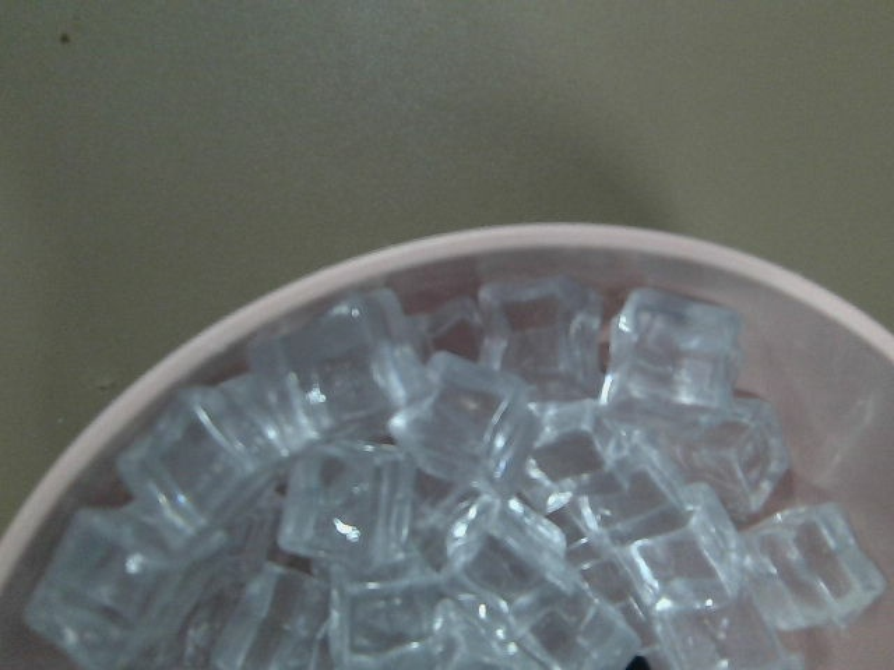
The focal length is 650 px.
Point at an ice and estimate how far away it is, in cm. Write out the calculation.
Pixel: (541, 321)
Opposite edges: (485, 337), (597, 337)
Apparent size = 597 - 485 = 112 px
True size ≈ 2.3 cm
Depth = focal length × true size / apparent size = 650 × 2.3 / 112 = 13.3 cm
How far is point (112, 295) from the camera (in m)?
0.185
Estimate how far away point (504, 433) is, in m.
0.134
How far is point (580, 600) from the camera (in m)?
0.149
